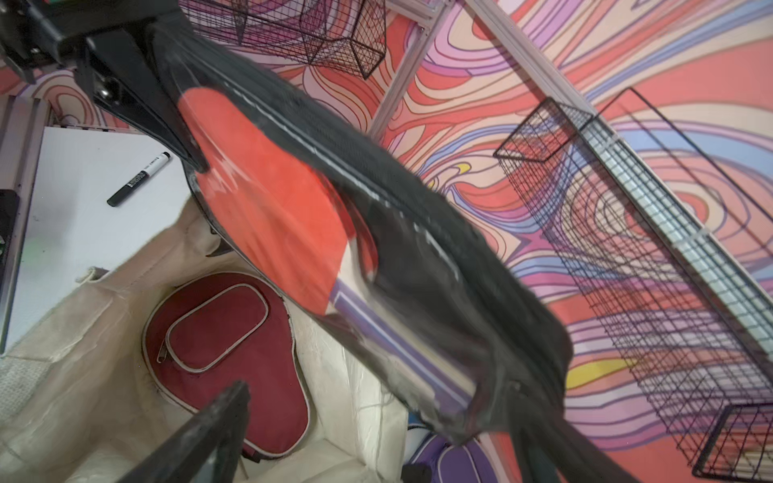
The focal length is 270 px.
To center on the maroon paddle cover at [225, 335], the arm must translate left.
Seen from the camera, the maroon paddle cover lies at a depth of 42.0 centimeters.
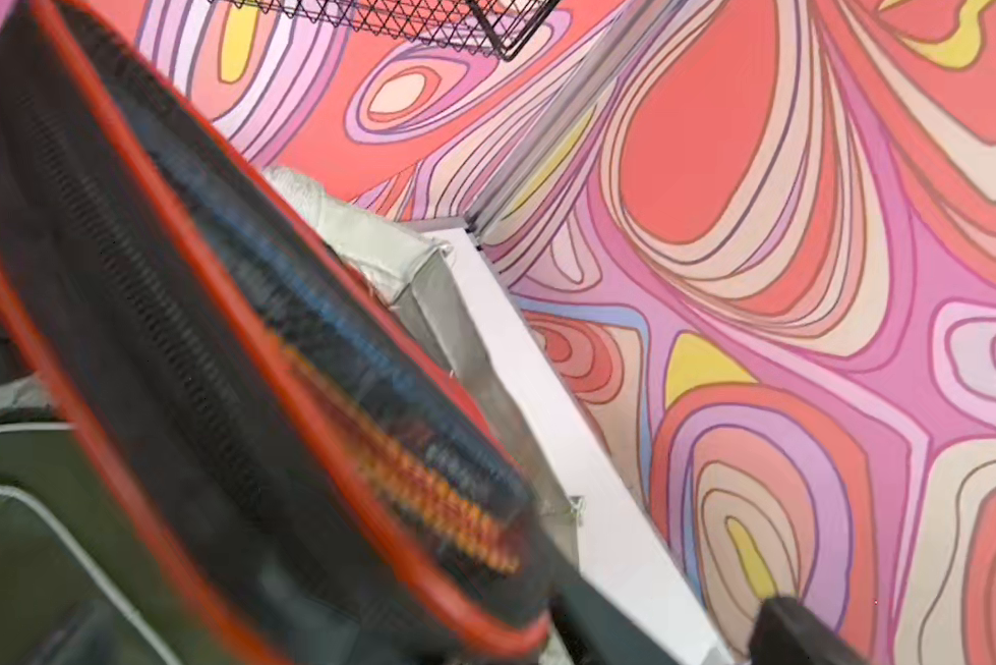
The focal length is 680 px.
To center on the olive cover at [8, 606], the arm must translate left.
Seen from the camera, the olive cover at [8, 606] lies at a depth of 28.7 centimeters.
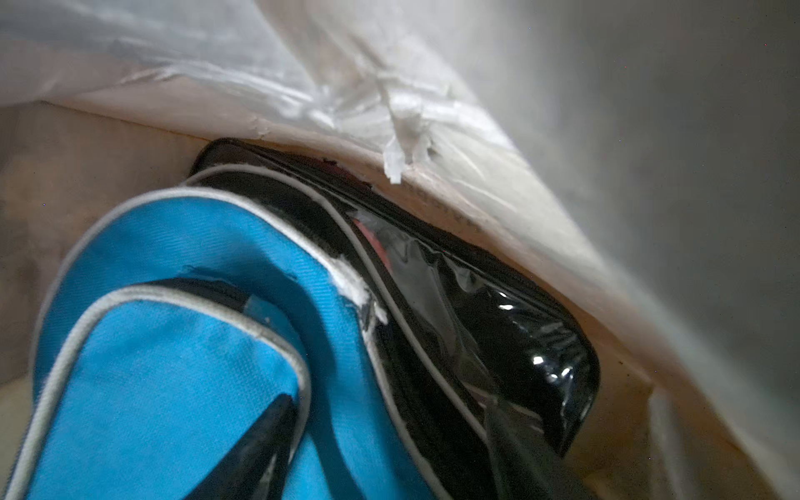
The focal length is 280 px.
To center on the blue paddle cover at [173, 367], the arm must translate left.
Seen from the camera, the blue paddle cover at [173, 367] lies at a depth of 9.8 centimeters.
